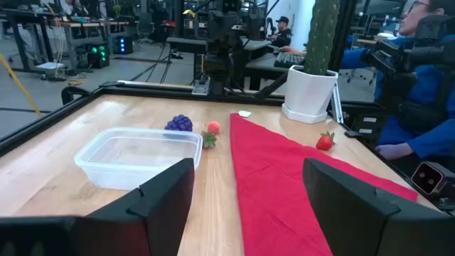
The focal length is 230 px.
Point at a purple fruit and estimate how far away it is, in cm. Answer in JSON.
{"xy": [180, 124], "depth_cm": 47.9}
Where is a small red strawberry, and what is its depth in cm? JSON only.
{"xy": [325, 143], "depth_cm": 50.6}
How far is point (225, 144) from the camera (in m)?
0.492
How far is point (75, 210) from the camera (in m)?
0.294
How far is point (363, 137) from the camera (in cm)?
58.6
